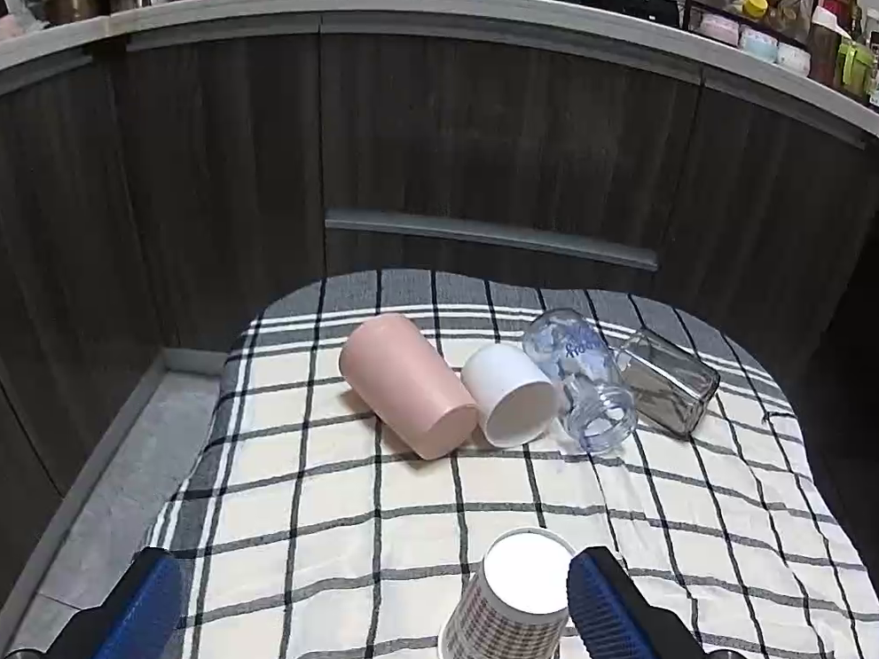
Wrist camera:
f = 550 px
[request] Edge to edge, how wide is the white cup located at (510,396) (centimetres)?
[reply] Maybe 5.8 cm.
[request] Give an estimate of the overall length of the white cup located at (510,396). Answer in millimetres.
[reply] 83 mm.
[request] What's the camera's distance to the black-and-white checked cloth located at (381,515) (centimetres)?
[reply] I'd estimate 37.8 cm.
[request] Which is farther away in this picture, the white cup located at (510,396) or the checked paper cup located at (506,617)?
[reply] The white cup is the more distant one.
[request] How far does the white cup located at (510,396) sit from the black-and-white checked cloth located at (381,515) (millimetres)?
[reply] The distance is about 128 mm.
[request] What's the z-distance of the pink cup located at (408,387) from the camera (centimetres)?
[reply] Estimated at 39.8 cm.
